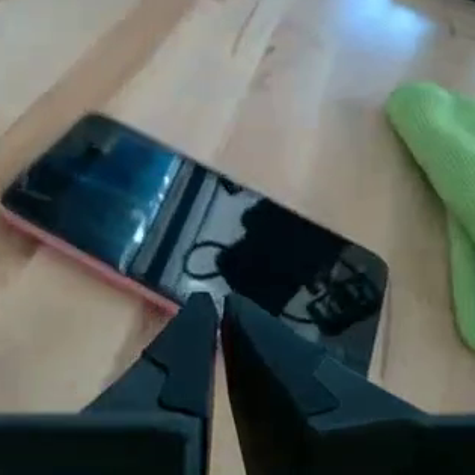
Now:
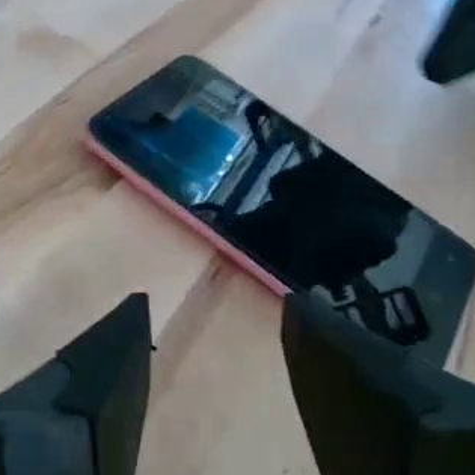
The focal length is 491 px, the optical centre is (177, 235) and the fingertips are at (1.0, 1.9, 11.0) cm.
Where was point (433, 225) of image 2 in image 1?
[344, 242]
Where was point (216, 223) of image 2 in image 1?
[142, 274]
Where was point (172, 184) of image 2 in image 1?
[94, 242]
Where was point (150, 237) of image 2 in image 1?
[76, 299]
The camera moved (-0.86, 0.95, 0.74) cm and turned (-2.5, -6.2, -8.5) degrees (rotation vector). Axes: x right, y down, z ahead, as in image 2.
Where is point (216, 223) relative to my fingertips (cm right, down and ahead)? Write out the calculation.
Same point in image 1: (142, 274)
Lens distortion: small
Without the rotation = (142, 274) rotated by (2.5, 6.2, 8.5) degrees = (191, 251)
Shift in y = 251 - 223 = 28 px
Pixels from centre = 251 - 235 = 16 px
Depth = (focal length * move down - pixels from centre * move ahead) / shift = (491 * 0.95 - 16 * 0.74) / 28 = (466.45 - 11.84) / 28 = 454.61 / 28 = 16.2 cm
Right of the camera = (x - centre x) * depth / focal length = (216 - 177) * 16.2 / 491 = 1.3 cm
Down from the camera = (y - centre y) * depth / focal length = (223 - 235) * 16.2 / 491 = -0.4 cm
Offset = (right, down, depth) - fingertips = (1.3, -0.4, 16.2) - (1.0, 1.9, 11.0) = (0.3, -2.3, 5.2) cm
Between the fingers? no
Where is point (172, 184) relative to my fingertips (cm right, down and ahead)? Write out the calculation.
Same point in image 1: (94, 242)
Lens distortion: small
Without the rotation = (94, 242) rotated by (2.5, 6.2, 8.5) degrees = (149, 212)
Shift in y = 212 - 184 = 28 px
Pixels from centre = 212 - 235 = -23 px
Depth = (focal length * move down - pixels from centre * move ahead) / shift = (491 * 0.95 - (-23) * 0.74) / 28 = (466.45 - (-17.02)) / 28 = 483.47 / 28 = 17.3 cm
Right of the camera = (x - centre x) * depth / focal length = (172 - 177) * 17.3 / 491 = -0.2 cm
Down from the camera = (y - centre y) * depth / focal length = (184 - 235) * 17.3 / 491 = -1.8 cm
Offset = (right, down, depth) - fingertips = (-0.2, -1.8, 17.3) - (1.0, 1.9, 11.0) = (-1.2, -3.7, 6.3) cm
Between the fingers? no
